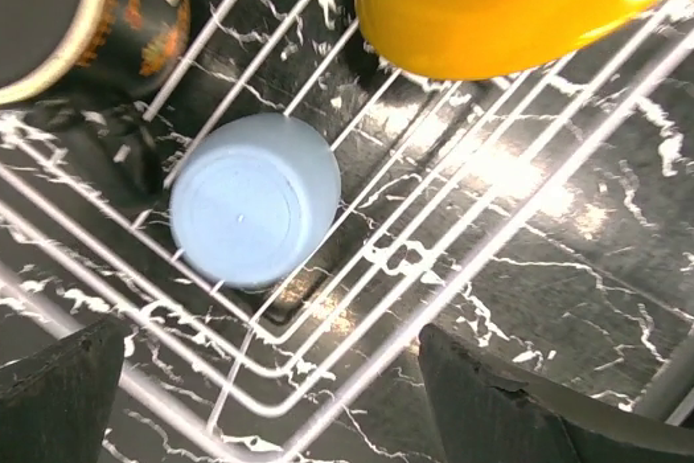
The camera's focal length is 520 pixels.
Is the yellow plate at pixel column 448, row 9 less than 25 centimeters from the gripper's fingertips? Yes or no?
yes

